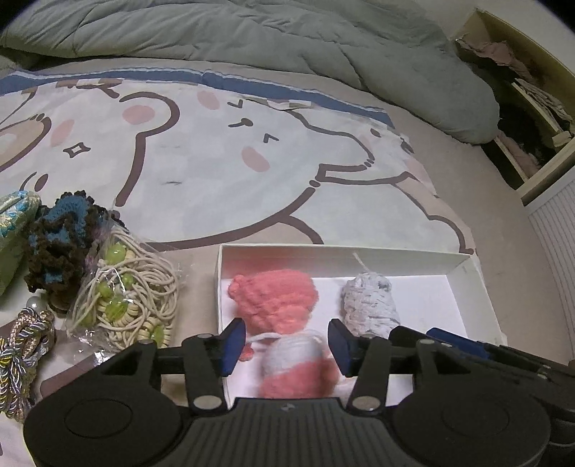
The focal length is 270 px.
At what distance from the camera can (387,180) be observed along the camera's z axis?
380 millimetres

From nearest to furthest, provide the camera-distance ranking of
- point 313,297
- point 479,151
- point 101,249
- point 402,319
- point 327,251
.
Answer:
point 101,249 → point 313,297 → point 327,251 → point 402,319 → point 479,151

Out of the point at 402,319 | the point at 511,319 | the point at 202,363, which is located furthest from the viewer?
the point at 511,319

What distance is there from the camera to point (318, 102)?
43.5 centimetres

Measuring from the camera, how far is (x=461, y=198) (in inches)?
20.13

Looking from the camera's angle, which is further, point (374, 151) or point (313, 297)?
point (374, 151)

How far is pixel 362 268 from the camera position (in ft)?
0.83

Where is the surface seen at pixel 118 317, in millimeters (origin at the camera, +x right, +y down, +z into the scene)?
(-107, 35, 143)

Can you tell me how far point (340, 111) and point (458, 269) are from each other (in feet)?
1.13

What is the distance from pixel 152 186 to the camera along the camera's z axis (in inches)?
9.36

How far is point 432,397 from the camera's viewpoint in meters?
0.06

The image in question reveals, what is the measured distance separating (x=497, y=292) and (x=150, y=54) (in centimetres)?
85.3

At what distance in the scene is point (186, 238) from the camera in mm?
228

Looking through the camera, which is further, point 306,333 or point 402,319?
point 402,319

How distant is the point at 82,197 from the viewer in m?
0.16

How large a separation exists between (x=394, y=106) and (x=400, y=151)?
309 mm

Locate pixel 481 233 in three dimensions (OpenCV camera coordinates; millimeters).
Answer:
(434, -65, 482)

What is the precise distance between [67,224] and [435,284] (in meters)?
0.39

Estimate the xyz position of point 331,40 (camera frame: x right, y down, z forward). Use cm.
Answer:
(10.9, -54.1, 47.9)

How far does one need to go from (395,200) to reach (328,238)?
14.9cm

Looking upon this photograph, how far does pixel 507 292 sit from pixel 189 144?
0.64 m

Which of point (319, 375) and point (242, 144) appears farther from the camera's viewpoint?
point (242, 144)

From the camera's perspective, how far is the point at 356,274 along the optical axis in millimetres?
260
